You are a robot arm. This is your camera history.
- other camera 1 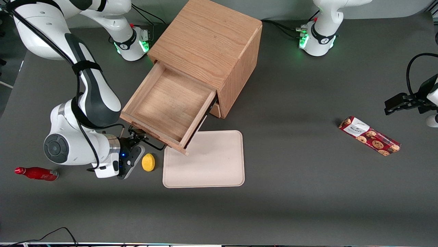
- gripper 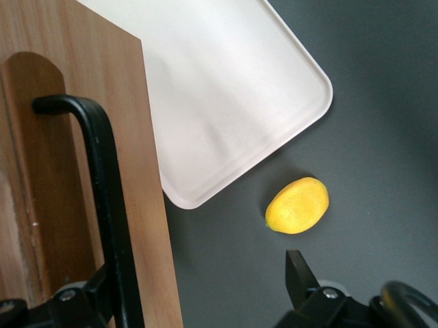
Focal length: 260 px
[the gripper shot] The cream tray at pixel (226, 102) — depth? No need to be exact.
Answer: 36cm
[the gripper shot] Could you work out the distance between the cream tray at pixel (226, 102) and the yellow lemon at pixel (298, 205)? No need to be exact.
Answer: 16cm
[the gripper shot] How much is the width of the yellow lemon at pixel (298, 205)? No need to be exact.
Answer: 6cm
